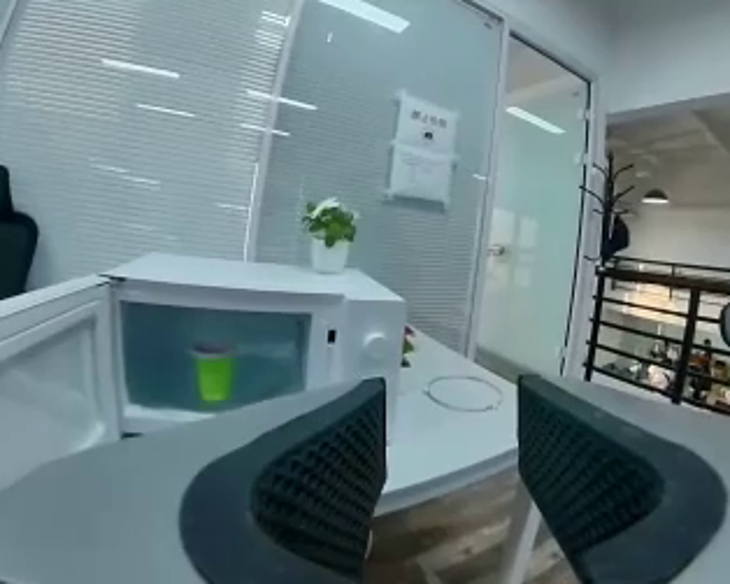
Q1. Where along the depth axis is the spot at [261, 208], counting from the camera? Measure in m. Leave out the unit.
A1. 1.4

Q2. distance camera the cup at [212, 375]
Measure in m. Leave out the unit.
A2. 0.6

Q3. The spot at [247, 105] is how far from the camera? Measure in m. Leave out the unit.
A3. 1.3

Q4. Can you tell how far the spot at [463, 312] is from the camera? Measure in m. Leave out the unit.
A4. 1.9

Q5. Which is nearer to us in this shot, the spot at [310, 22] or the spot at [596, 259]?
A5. spot at [310, 22]

